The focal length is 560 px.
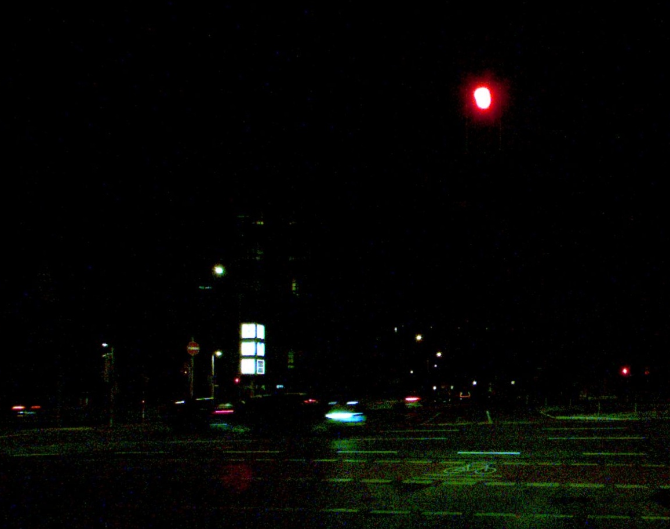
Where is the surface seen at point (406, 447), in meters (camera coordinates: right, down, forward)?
(1.70, 4.59, 14.22)

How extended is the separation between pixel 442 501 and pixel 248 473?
4629 millimetres

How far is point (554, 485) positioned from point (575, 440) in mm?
7340

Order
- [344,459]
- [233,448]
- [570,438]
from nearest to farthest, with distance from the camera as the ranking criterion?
[344,459], [570,438], [233,448]

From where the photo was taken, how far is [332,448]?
48.4 feet

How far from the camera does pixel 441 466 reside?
10533mm

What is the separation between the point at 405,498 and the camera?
24.8 ft

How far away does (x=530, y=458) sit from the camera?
11258 millimetres

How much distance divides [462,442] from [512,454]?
3018 mm

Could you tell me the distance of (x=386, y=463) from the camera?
1116 cm

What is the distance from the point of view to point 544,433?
54.0 feet

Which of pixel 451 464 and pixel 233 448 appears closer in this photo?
pixel 451 464

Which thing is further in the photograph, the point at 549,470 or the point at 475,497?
the point at 549,470

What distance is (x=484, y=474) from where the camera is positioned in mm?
9209

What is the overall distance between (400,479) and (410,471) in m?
0.89

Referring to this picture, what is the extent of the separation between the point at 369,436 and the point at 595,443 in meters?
7.53

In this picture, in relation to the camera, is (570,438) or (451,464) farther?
(570,438)

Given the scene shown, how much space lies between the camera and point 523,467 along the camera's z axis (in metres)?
9.85

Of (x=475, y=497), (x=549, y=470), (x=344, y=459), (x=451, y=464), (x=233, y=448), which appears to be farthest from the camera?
(x=233, y=448)

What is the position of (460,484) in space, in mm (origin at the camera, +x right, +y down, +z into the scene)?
(1868, 3390, 8431)

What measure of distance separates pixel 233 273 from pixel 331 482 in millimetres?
58620

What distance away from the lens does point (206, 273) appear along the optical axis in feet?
222

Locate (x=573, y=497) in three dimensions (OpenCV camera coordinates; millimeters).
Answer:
(3203, 3137, 6970)
